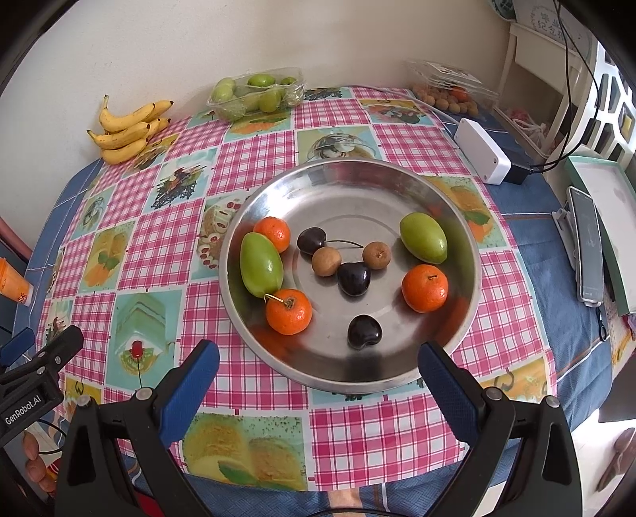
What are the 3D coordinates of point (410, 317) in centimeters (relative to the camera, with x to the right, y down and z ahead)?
(8.4, 4.0, 20.5)

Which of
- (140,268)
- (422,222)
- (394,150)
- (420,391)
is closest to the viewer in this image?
(420,391)

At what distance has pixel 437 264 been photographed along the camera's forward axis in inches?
8.76

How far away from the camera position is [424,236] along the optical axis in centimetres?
20.6

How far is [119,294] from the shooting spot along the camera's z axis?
0.794 feet

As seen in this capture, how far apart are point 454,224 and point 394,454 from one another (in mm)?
219

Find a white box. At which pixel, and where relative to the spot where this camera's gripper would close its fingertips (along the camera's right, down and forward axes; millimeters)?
(481, 151), offset (239, -214, 133)

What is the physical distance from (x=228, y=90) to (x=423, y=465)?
0.607m

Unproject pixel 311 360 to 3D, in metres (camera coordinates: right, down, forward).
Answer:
(-0.005, 0.070, 0.188)

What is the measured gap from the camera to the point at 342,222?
0.256 metres

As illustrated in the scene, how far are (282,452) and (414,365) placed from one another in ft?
0.418

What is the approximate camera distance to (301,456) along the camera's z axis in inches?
6.16

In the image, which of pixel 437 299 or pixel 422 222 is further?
pixel 422 222

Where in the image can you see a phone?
(588, 246)

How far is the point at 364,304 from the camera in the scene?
8.50 inches

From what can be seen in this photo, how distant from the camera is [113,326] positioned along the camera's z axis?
0.729 feet

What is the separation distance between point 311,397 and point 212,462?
0.115m

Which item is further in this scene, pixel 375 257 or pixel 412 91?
pixel 412 91

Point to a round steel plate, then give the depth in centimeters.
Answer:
[358,187], 26.9 centimeters

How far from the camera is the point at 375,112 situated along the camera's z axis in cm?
35.6
